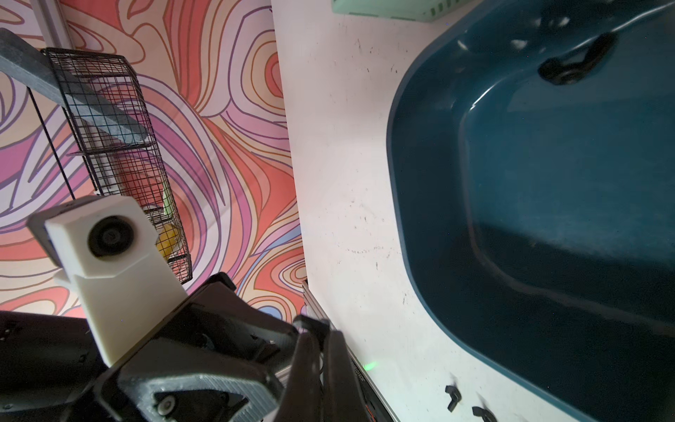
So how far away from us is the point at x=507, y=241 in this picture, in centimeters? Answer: 16.9 centimeters
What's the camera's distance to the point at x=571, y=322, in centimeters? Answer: 14.0 centimeters
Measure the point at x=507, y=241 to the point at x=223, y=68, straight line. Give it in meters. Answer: 0.593 meters
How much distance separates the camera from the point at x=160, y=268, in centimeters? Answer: 14.7 centimeters
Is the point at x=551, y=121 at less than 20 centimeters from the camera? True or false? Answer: true
